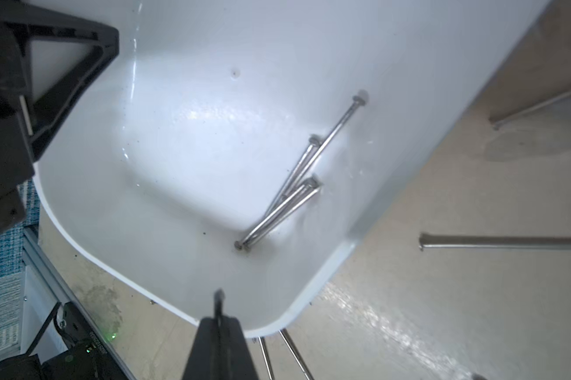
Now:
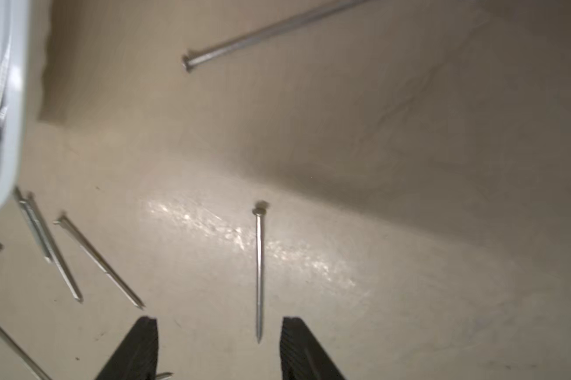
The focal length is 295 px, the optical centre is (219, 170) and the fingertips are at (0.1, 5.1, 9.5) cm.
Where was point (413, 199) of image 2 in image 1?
out of view
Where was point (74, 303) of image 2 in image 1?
out of view
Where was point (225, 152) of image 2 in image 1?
[444, 320]
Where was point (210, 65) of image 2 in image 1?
[443, 251]
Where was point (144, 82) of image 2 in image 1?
[374, 243]
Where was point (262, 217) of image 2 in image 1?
out of view
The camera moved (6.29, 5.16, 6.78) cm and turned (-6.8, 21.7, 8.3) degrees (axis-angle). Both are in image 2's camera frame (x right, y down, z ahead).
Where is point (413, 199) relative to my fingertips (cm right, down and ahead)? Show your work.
Same point in image 1: out of view, so can't triangulate
Depth ≈ 12.5 cm
Right of the camera = (x − centre x) × depth / focal length = (413 − 219) × 12.5 / 295 = 8.2 cm
Down from the camera = (y − centre y) × depth / focal length = (199 − 170) × 12.5 / 295 = 1.2 cm
From the fingertips = (right, down, depth) − fingertips = (8.2, 1.2, 12.5) − (0.1, 5.1, 9.5) = (8.1, -3.9, 3.0) cm
Between the fingers? no
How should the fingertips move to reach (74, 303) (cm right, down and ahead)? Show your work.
Same point in image 1: out of view, so can't triangulate
Depth ≈ 20.6 cm
Right of the camera ≈ -10.1 cm
Down from the camera ≈ 8.7 cm
From the fingertips = (right, down, depth) − fingertips = (-10.1, 8.7, 20.6) − (0.1, 5.1, 9.5) = (-10.2, 3.6, 11.1) cm
Between the fingers? no
